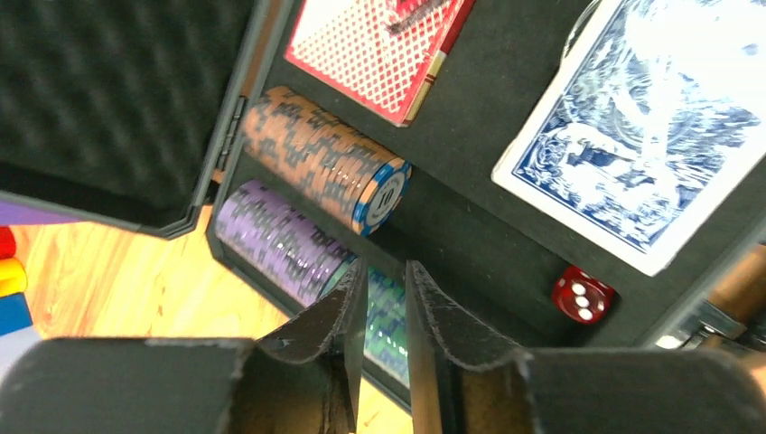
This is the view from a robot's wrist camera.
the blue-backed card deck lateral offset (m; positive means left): -0.081
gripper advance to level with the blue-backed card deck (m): 0.017
